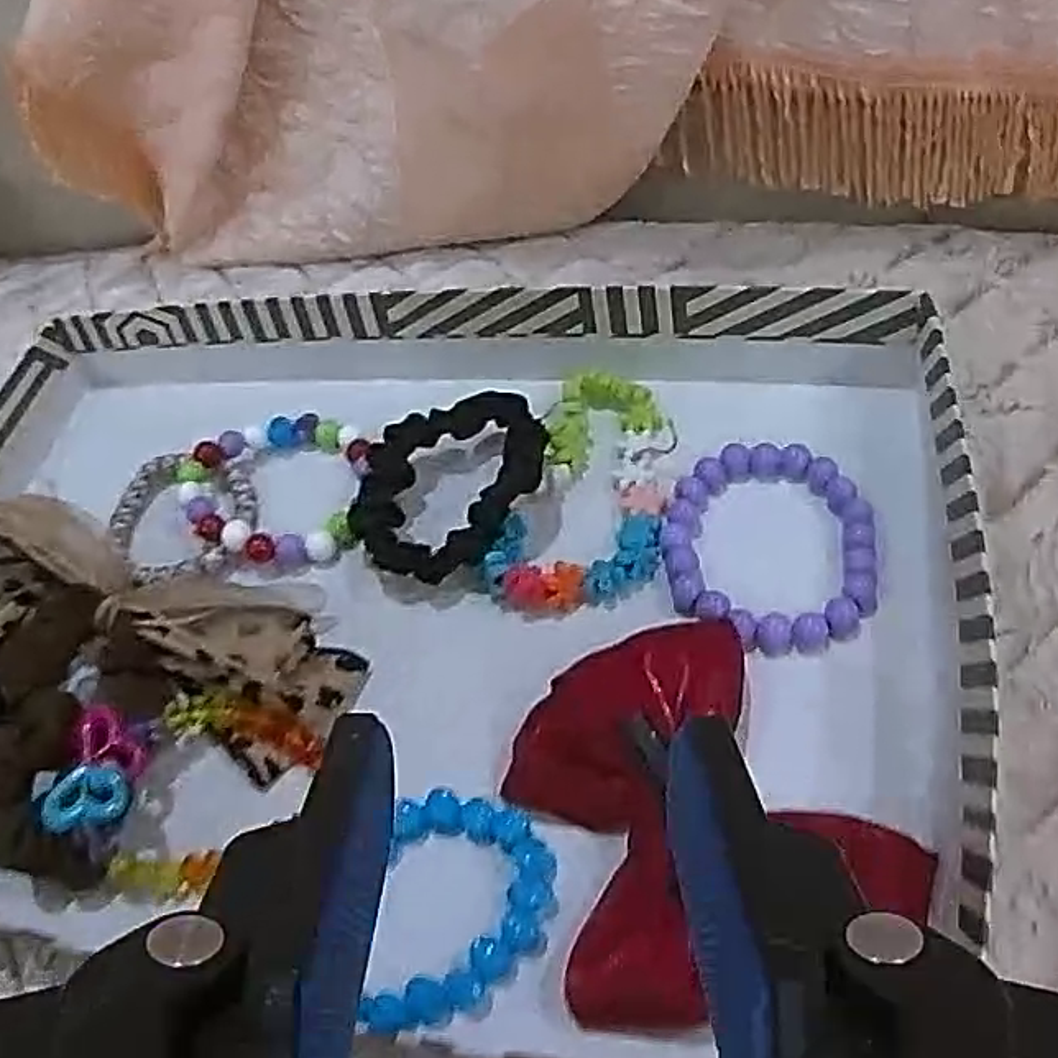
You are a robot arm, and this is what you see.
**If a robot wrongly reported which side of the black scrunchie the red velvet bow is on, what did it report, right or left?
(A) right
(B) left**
B

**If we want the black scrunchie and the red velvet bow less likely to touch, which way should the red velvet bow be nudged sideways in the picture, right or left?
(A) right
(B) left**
A

